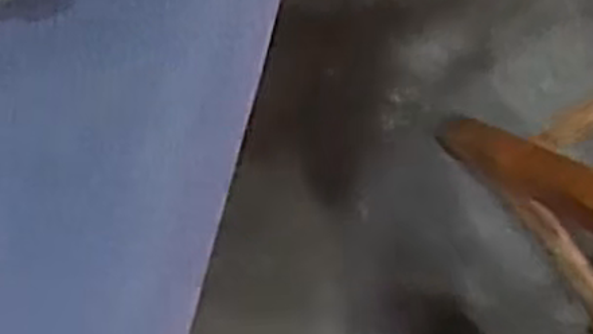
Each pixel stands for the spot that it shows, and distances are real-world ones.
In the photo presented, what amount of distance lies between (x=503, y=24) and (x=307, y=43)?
204 millimetres

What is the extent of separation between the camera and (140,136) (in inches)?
10.69

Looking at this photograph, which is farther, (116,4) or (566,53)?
(566,53)

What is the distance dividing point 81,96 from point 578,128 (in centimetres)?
66.8

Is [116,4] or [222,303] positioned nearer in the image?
[116,4]

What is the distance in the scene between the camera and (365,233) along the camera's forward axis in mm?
1003

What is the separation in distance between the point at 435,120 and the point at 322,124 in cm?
12.2

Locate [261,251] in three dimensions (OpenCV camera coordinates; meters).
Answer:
(-0.035, 0.081, 0.994)

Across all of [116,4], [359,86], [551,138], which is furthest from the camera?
[359,86]

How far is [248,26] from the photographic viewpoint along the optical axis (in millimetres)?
281

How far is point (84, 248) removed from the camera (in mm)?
275

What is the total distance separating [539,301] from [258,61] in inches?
31.48

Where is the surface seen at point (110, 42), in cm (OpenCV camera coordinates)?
(-5.0, -3.3, 26.6)

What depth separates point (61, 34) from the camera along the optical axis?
264 millimetres

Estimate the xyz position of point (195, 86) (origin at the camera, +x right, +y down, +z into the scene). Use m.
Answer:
(-0.028, -0.022, 0.275)

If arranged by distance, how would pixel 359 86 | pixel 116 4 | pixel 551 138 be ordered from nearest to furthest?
pixel 116 4 → pixel 551 138 → pixel 359 86

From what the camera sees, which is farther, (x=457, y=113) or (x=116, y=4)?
(x=457, y=113)

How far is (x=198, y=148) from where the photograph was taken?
0.281 metres

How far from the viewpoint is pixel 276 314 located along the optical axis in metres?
1.014

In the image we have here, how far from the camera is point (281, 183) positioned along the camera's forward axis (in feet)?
3.152

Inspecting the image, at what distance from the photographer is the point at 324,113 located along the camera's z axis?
95.4 centimetres

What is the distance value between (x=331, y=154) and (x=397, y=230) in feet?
0.362
